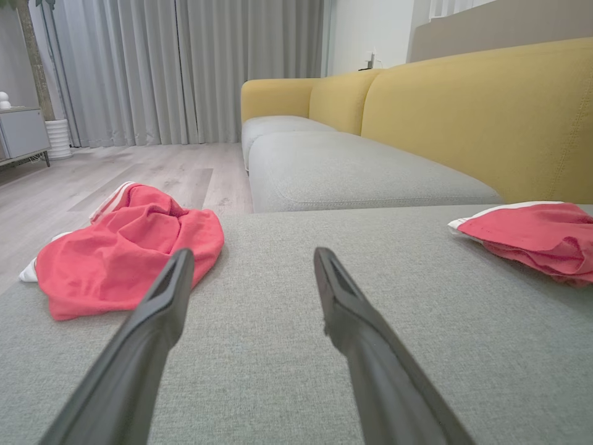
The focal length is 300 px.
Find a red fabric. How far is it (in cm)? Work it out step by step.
Position in the image: (100, 264)
Endpoints: (39, 281), (215, 216)
Size in pixels = sqrt((215 - 39)^2 + (281 - 216)^2) = 188 px
Real size: about 19.8 cm
Depth = focal length * real size / size in pixels = 300 * 19.8 / 188 = 31.6 cm
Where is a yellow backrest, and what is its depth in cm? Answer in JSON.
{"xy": [526, 115], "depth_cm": 68.5}
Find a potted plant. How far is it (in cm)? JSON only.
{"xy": [59, 152], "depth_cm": 291.5}
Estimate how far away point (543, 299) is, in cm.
26.1
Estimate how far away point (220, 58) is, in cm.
335.5
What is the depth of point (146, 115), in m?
3.55
